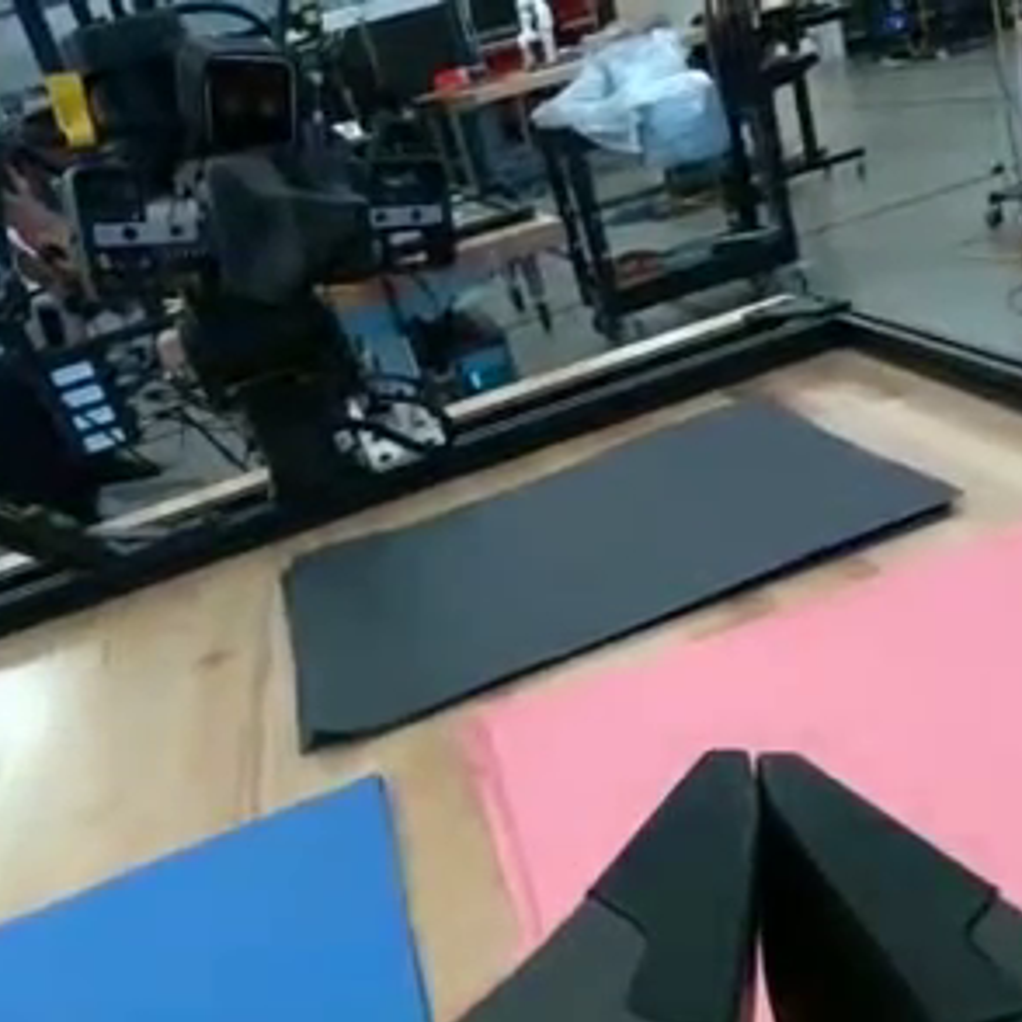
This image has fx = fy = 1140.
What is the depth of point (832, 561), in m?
0.504
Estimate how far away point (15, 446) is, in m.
2.224
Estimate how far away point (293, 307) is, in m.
0.667
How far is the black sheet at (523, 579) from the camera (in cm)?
57.1
